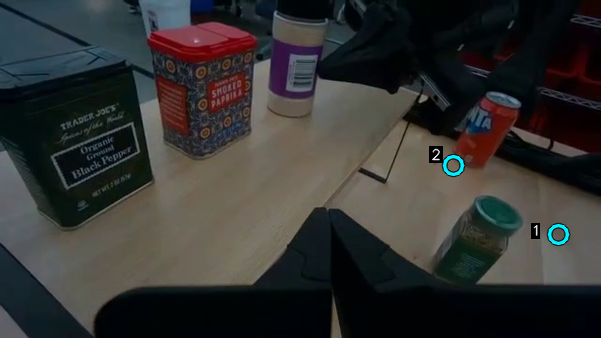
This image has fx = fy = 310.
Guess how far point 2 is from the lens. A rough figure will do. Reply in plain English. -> 557 mm from the camera.
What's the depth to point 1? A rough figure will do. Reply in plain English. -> It's roughly 449 mm from the lens.
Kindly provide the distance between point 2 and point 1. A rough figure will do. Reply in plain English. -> roughly 183 mm
